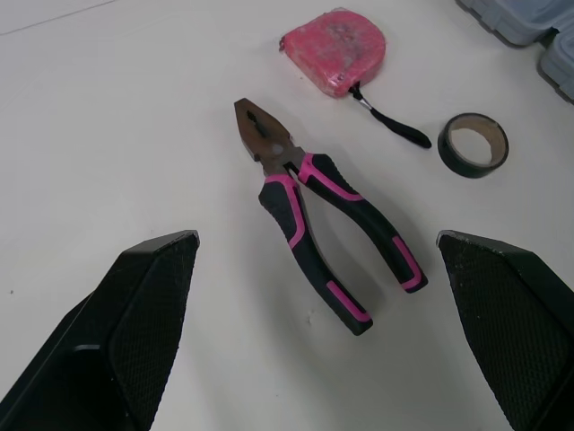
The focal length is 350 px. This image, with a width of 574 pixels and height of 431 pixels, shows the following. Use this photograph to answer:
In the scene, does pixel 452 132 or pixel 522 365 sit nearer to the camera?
pixel 522 365

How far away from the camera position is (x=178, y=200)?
20.2cm

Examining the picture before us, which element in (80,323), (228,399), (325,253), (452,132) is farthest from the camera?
(452,132)

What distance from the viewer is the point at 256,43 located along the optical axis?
0.814 feet

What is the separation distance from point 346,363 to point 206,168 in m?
0.133

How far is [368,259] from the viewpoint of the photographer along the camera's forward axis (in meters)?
0.195

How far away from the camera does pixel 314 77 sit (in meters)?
0.234

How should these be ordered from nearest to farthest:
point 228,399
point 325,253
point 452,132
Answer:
point 228,399 → point 325,253 → point 452,132

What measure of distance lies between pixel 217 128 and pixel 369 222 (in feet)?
0.361

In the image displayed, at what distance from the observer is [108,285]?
6.5 cm

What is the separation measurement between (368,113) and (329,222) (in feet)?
0.268

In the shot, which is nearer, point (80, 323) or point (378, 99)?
point (80, 323)

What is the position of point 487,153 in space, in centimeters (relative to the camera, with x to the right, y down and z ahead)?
(12.7, -3.9, 22.4)

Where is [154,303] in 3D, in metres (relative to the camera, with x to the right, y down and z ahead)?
(-0.026, 0.018, 0.070)

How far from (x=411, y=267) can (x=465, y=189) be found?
0.070m

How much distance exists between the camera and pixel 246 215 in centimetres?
20.0

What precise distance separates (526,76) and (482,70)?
1.20 inches

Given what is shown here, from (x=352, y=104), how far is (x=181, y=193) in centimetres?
12.4

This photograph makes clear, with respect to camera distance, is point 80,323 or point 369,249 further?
point 369,249

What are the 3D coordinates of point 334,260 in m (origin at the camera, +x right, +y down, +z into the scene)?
(0.025, 0.025, 0.194)

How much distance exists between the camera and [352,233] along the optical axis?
0.200 metres

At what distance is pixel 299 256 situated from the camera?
0.603 ft

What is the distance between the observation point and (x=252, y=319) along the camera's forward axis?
7.12 inches
